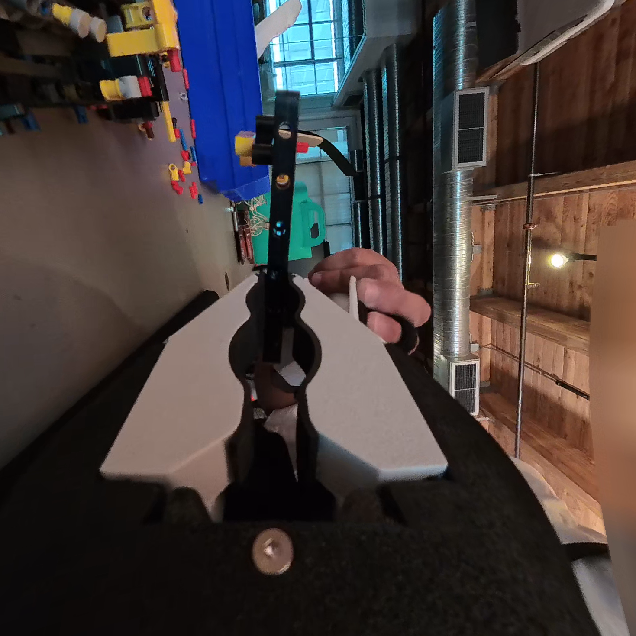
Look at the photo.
From the viewpoint of this photo, the spot at pixel (610, 56) is 111.3 inches away.
From the look of it, the table at (0, 253) is 4.5 inches from the camera.
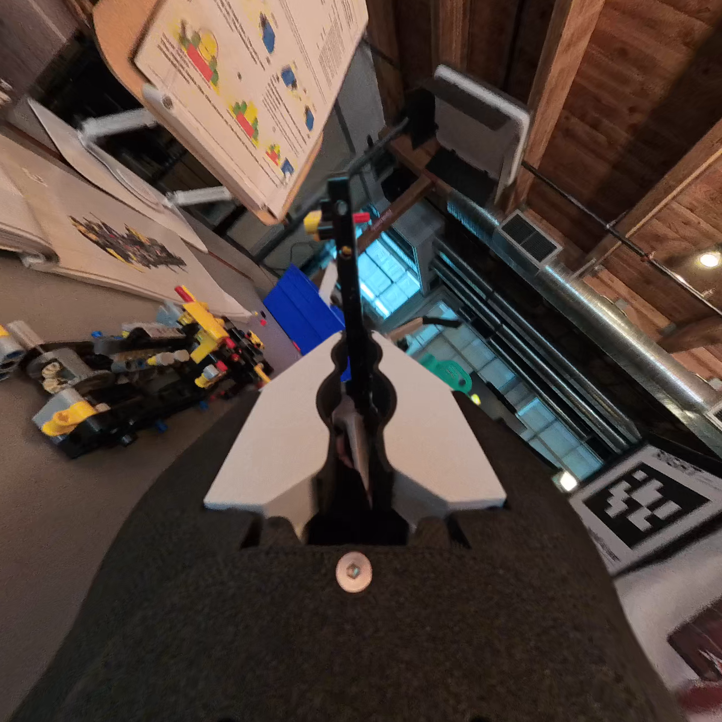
From the viewpoint of this photo, the half-built model at (132, 375) is 7.2 inches away.
From the look of it, the spot at pixel (450, 129) is 32.2 inches from the camera.
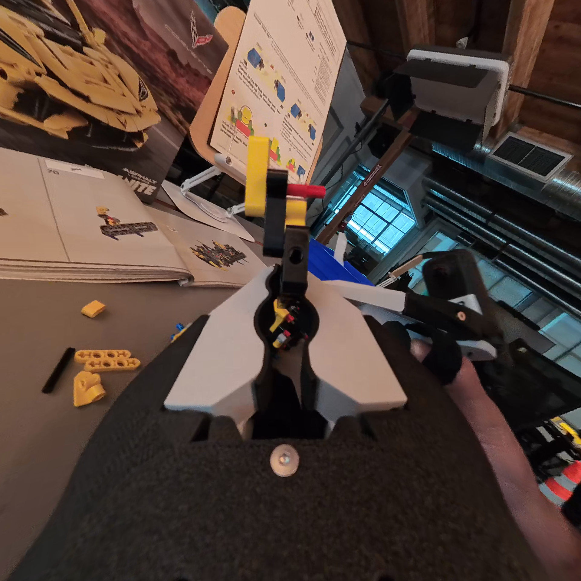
From the viewpoint of this photo, the grey desk at (37, 330) is 6.2 inches away.
From the look of it, the blue bin at (333, 260) is 24.6 inches from the camera.
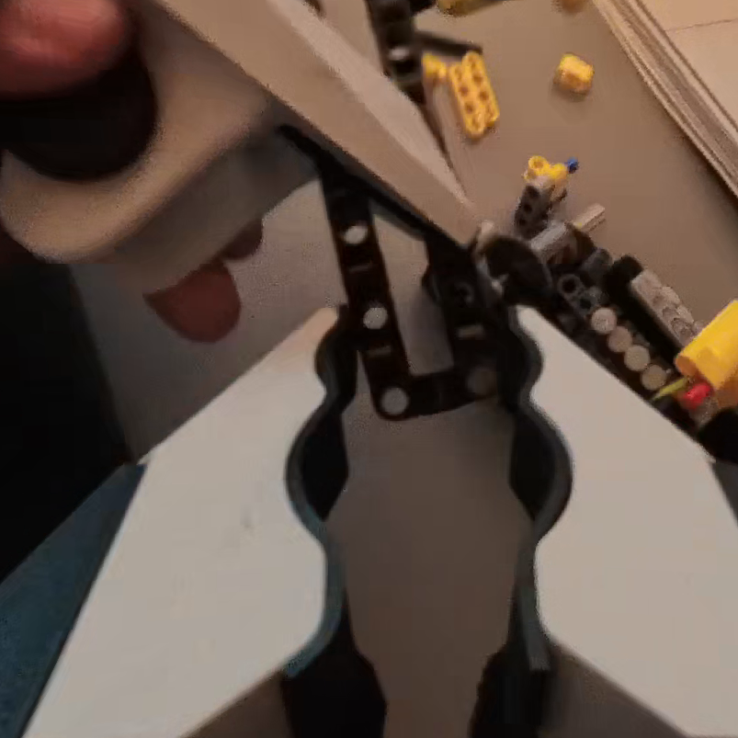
From the viewpoint of this photo, the spot at pixel (461, 28) is 12.1 inches away.
From the look of it, the spot at pixel (587, 699) is 2.6 inches from the camera.
